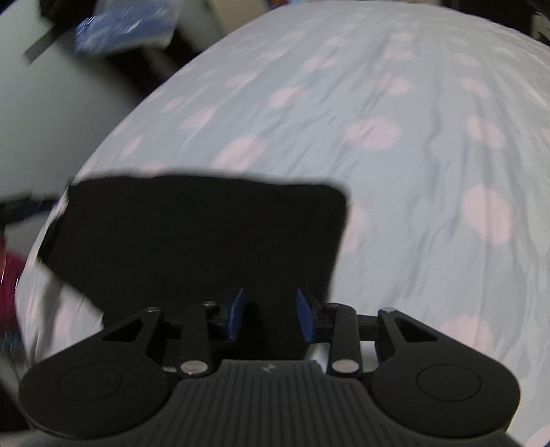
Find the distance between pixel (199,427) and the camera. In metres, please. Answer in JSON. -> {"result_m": 0.038}
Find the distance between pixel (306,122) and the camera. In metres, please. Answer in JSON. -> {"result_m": 0.300}
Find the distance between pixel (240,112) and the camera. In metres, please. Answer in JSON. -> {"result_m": 0.357}
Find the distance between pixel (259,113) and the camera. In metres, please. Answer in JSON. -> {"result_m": 0.341}
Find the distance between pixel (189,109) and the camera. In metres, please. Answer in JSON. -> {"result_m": 0.425}
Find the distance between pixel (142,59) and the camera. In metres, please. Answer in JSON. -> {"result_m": 0.893}
